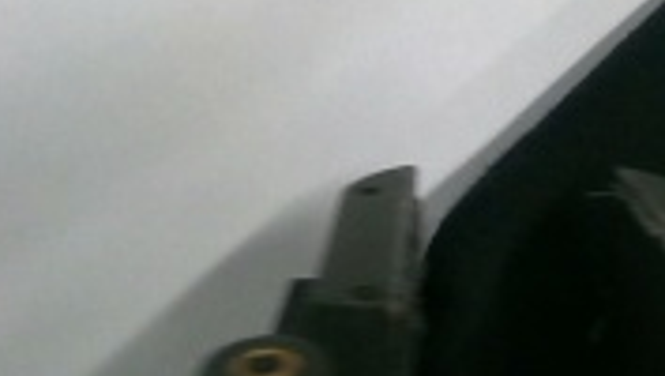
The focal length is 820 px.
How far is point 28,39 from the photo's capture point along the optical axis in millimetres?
123

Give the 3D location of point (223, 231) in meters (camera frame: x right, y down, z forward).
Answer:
(-0.014, 0.006, 0.114)

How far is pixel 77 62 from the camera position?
0.404 feet

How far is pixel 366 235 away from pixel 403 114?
4.6 centimetres

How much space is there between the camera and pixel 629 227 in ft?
0.289

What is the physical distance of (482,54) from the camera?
0.137m

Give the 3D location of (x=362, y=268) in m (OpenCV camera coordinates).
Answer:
(0.003, 0.008, 0.080)

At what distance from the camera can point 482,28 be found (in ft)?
0.460

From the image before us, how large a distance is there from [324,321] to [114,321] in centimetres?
4.1

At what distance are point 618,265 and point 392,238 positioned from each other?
0.027 meters

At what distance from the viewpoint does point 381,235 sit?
8.6 cm

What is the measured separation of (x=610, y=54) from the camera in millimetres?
128

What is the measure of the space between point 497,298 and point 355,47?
57 millimetres

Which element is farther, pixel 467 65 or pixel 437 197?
pixel 467 65

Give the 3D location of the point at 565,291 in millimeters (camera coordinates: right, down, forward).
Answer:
(28, 12, 94)

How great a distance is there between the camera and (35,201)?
112mm

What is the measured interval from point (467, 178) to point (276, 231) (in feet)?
0.094

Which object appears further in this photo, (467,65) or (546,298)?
(467,65)

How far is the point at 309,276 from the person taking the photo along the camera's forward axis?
0.113m
